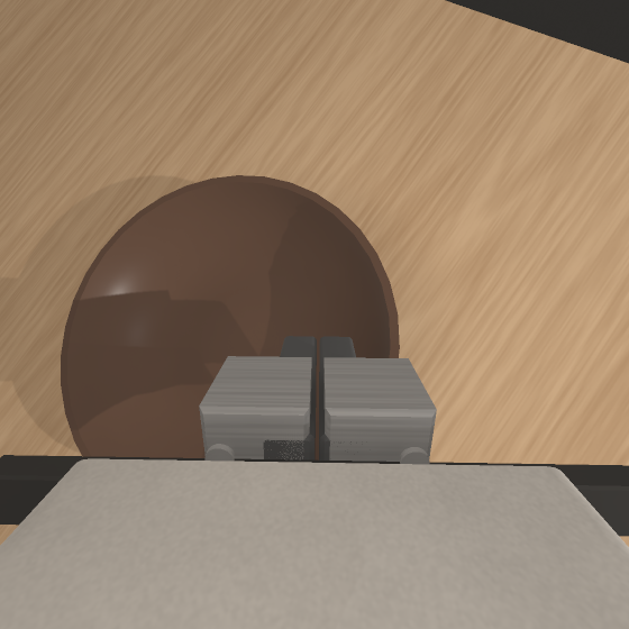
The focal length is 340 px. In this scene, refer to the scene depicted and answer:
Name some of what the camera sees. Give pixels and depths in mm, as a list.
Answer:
- bowl (211, 307): 158 mm

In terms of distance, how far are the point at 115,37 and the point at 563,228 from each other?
279 millimetres

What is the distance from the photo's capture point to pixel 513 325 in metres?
0.136

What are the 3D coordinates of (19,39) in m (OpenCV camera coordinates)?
(-0.201, -0.188, 0.229)

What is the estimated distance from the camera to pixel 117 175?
18.9 centimetres

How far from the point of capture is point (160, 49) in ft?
0.668

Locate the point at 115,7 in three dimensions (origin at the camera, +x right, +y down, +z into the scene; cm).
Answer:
(-13.0, -20.0, 21.9)

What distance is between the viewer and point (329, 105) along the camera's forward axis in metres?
0.174

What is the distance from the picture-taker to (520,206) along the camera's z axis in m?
0.146

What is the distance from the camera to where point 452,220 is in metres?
0.150

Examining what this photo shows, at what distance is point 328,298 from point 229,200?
0.060 meters

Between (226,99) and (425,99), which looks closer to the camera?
(425,99)

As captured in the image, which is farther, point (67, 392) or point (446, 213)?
point (446, 213)

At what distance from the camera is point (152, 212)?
0.463 ft

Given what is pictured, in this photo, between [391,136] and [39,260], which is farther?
[39,260]

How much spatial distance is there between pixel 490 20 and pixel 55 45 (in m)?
0.266

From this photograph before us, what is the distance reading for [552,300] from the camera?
0.136 meters

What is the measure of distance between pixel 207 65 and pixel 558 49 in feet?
0.595
